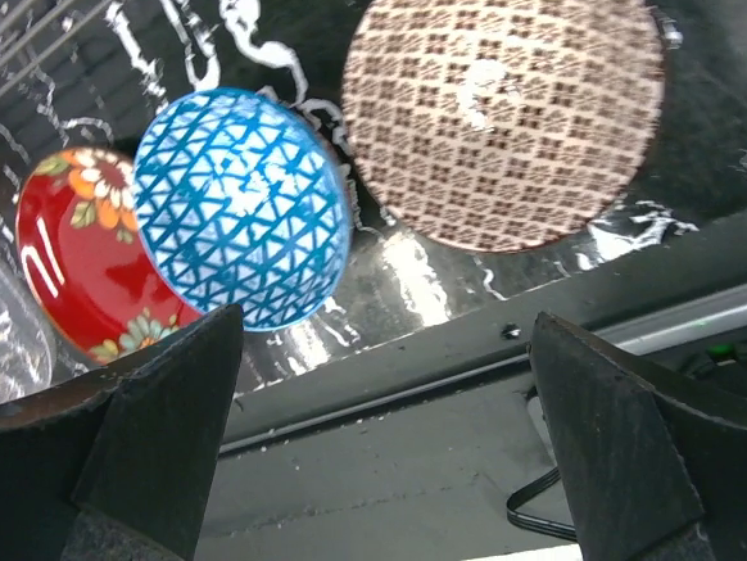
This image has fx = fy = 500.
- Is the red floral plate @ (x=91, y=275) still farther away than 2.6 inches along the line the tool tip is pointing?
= Yep
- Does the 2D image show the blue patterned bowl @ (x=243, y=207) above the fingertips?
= Yep
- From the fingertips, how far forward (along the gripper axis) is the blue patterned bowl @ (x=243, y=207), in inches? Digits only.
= 4.1
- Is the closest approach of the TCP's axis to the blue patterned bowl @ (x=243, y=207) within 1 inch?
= Nope
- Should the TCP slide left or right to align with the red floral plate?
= left
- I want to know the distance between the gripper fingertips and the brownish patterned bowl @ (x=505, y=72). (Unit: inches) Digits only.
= 4.1
